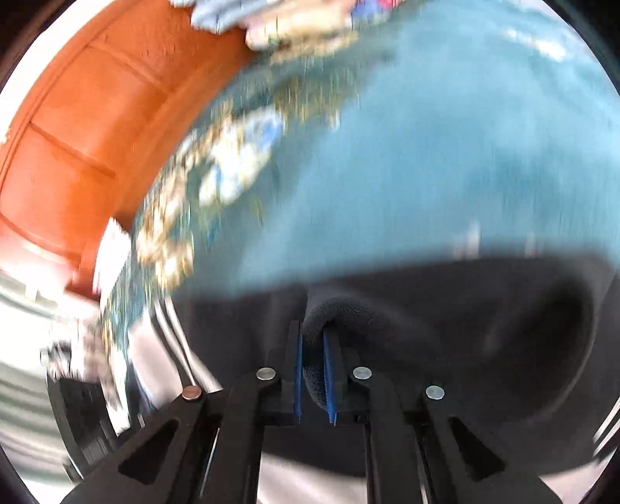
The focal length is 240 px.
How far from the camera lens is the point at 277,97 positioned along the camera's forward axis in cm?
37.4

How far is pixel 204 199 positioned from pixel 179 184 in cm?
14.2

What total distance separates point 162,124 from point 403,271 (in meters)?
0.719

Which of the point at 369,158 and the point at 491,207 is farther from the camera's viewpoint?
the point at 369,158

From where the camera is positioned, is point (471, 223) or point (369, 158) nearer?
point (471, 223)

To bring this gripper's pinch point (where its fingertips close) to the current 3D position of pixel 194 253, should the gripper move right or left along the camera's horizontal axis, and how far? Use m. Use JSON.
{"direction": "left", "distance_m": 0.175}

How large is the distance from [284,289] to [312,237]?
59 millimetres

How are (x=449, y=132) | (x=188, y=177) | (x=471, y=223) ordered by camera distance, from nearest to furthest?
(x=471, y=223), (x=449, y=132), (x=188, y=177)

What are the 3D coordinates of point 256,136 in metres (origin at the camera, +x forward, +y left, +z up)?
(0.355, 0.089, 0.221)

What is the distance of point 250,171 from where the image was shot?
0.326 metres

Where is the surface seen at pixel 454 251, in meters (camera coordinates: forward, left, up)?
(0.164, -0.116, 0.012)

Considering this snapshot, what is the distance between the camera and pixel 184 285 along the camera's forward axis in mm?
323

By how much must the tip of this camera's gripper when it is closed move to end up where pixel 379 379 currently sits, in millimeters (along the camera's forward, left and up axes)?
(-57, -23, -2)

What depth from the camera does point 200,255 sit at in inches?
12.75

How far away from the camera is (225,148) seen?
393 millimetres

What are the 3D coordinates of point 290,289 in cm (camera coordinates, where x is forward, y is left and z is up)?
(22.6, 1.8, -2.2)

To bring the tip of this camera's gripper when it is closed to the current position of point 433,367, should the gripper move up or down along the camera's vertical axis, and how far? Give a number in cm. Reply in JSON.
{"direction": "down", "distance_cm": 3.3}

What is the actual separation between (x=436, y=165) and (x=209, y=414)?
24.8 cm

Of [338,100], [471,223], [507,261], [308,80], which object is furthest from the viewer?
[308,80]

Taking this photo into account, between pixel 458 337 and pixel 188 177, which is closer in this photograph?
pixel 458 337

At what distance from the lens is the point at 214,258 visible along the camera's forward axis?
0.303 m

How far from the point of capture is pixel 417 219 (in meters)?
0.187

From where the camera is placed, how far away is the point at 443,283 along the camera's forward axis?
16.2 centimetres

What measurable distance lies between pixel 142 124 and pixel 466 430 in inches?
31.01

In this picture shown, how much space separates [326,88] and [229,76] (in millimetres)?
490

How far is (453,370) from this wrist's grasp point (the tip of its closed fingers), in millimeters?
105

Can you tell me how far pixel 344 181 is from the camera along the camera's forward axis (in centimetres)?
23.7
